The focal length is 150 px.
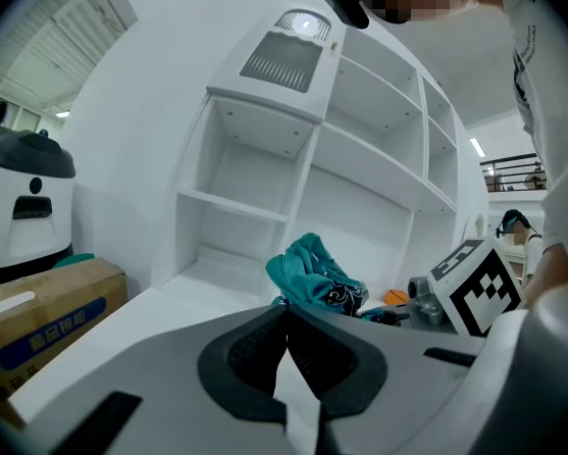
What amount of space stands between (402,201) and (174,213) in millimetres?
906

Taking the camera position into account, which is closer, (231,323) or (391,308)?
(231,323)

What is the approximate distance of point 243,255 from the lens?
0.575m

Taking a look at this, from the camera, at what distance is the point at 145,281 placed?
50.7 centimetres

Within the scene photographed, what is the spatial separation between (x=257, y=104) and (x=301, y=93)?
0.376 ft

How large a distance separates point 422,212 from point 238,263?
959 mm

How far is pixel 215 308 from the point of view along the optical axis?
337 mm

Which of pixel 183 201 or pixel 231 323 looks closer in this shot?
pixel 231 323

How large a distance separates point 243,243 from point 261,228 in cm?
9.1

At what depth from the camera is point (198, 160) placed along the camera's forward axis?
35.4 centimetres

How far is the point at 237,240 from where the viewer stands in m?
0.568

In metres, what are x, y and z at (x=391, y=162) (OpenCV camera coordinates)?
(0.326, -0.201, 0.399)

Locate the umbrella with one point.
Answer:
[316, 276]

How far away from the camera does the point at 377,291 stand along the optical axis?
71.3 centimetres

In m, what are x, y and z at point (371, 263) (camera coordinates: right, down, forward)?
(0.435, 0.178, 0.692)

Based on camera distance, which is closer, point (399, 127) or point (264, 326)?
point (264, 326)

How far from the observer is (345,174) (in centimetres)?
60.4

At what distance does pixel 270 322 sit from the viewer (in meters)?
0.083
